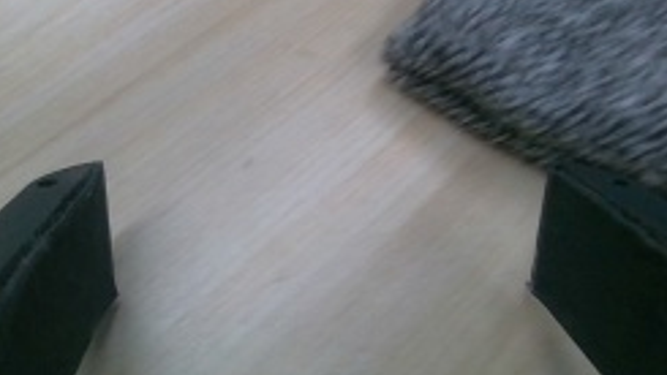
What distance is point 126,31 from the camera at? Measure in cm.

13.2

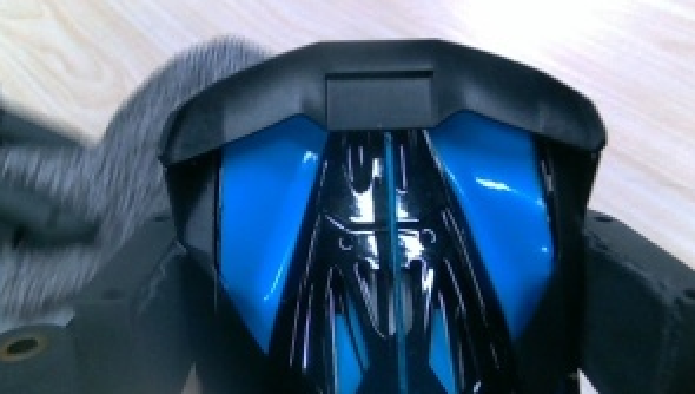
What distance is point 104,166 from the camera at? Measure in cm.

14.8

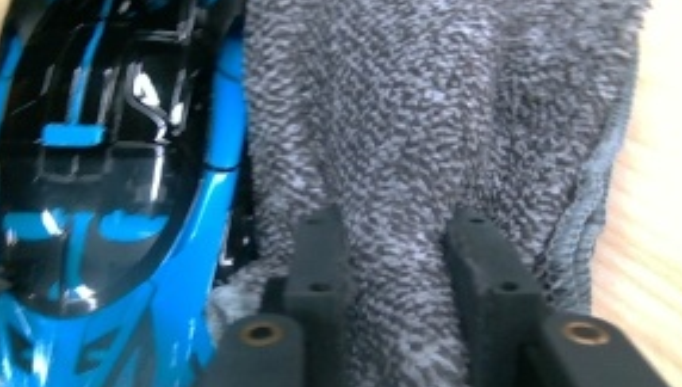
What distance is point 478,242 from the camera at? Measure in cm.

8.0

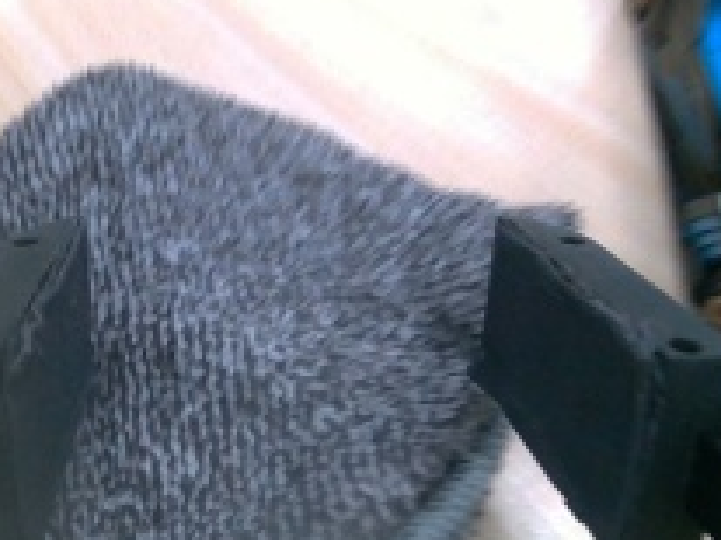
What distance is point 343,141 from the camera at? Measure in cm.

16.5

